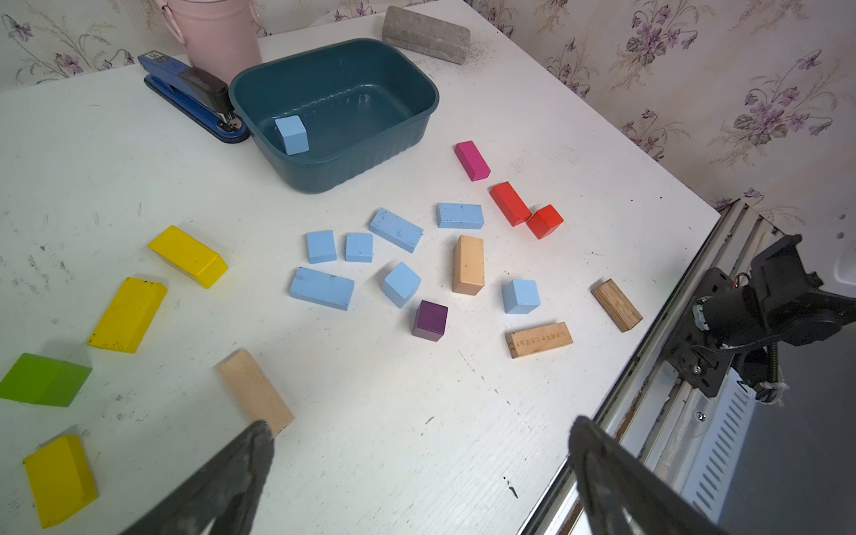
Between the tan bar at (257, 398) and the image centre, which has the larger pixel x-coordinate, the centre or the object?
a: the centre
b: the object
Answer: a: the centre
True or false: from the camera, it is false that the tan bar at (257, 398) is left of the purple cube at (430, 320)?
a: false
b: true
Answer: a: false
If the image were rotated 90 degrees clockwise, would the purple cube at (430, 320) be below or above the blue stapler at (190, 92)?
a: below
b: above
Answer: a: below
